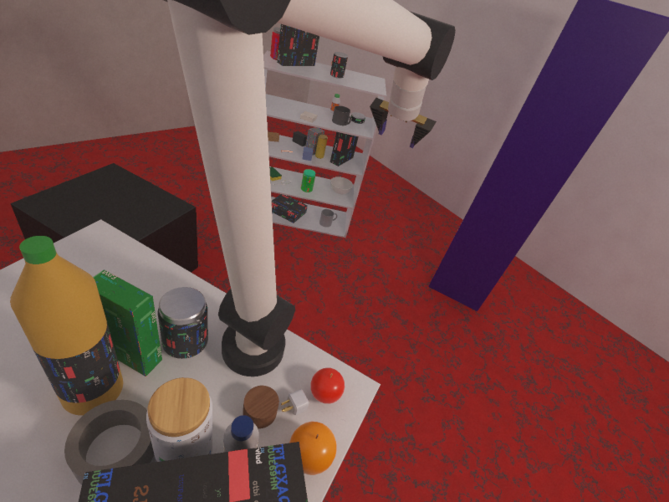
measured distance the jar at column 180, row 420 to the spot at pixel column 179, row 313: 201 millimeters
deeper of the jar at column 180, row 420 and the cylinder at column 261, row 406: the cylinder
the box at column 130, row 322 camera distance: 571 millimeters
